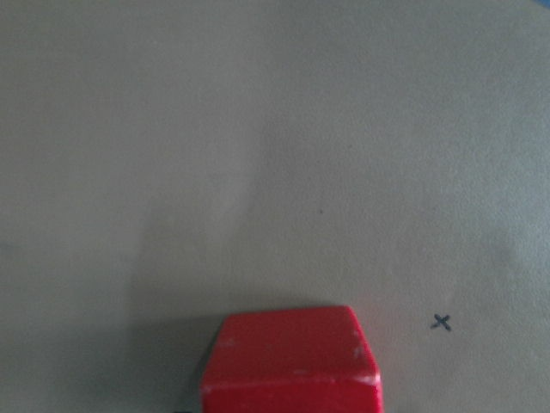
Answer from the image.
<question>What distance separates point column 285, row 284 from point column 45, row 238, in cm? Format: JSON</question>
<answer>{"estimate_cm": 9.8}</answer>
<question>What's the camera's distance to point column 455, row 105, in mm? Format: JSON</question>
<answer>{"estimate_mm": 149}</answer>
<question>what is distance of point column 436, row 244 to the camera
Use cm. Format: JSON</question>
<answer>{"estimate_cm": 15.5}</answer>
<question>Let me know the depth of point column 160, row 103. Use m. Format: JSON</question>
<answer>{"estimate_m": 0.152}</answer>
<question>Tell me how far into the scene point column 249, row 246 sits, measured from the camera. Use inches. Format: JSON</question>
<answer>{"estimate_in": 6.2}</answer>
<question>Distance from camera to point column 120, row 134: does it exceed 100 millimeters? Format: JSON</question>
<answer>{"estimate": true}</answer>
